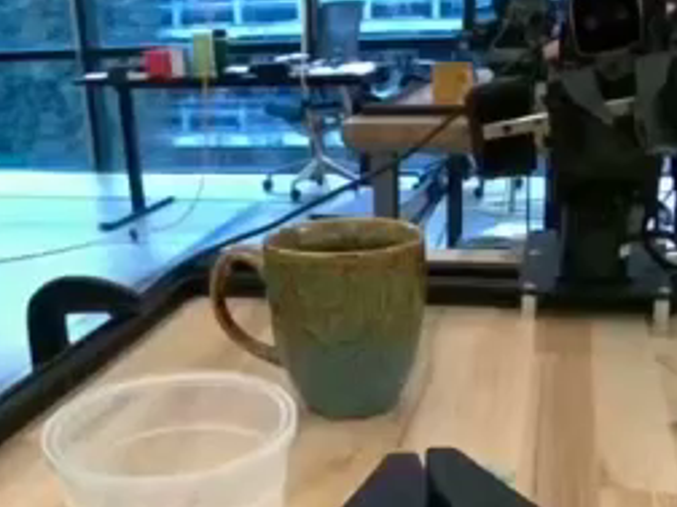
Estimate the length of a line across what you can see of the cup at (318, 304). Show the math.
Actual size ≈ 13.3 cm
Opposite edges: (318, 221), (318, 411)
Apparent size = 411 - 221 = 190 px
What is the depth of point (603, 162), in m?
0.692
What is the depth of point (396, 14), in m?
4.356
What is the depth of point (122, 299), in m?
0.739
